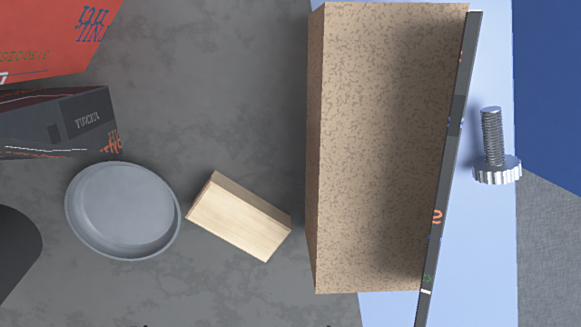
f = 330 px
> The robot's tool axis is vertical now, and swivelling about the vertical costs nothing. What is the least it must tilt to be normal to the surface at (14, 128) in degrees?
approx. 90 deg
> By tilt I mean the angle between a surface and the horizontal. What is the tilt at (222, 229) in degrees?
approx. 0 deg
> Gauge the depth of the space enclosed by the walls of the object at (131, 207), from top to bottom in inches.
approx. 0.3 in
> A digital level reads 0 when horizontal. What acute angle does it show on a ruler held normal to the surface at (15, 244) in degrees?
approx. 8 deg
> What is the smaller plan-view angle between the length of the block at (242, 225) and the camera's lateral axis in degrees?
approx. 36 deg
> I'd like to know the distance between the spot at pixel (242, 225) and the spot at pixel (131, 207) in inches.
approx. 2.7 in
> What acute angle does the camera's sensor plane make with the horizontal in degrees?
approx. 20 deg
